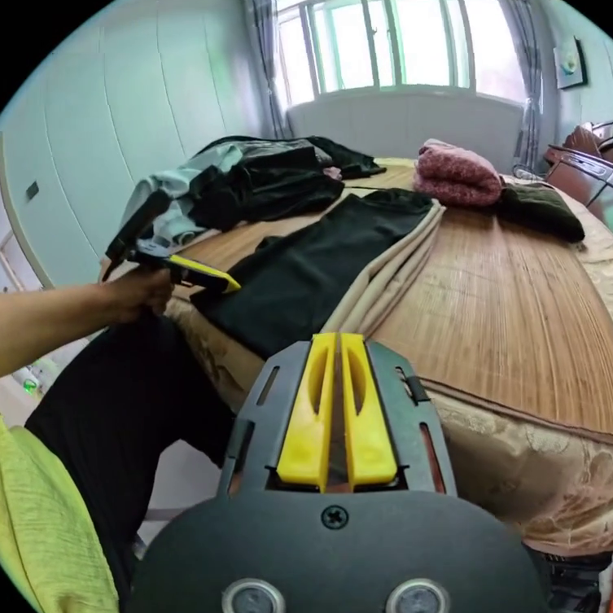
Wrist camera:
Relative to the spot at (353, 271), the spot at (313, 161) is further back by three hundred sixty-two millimetres.
Ranking the spot at (471, 361) and the spot at (283, 418) by depth, the farther comes out as the spot at (471, 361).
In camera coordinates, the spot at (357, 198) has a depth of four hundred ninety millimetres.
Between the spot at (276, 443) and the spot at (178, 185), the greater distance from the camera belongs to the spot at (178, 185).
